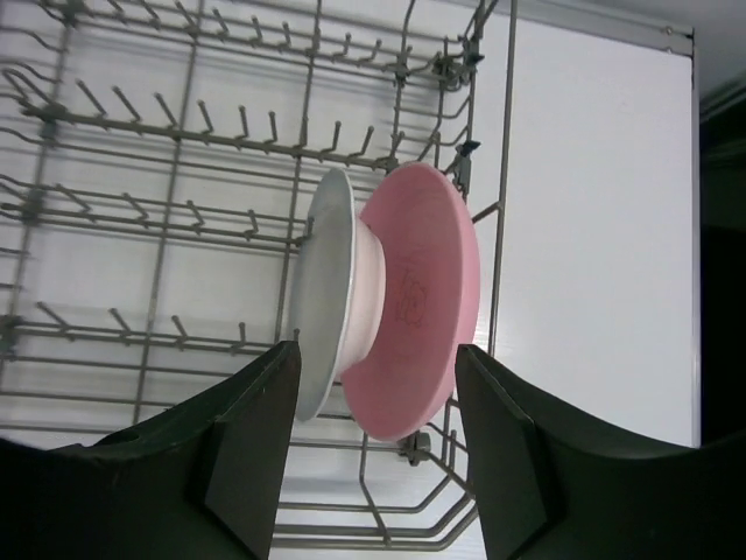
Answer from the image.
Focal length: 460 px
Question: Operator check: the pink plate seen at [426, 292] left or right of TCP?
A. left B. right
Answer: B

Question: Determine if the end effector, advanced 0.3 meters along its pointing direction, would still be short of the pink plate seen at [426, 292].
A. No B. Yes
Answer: A

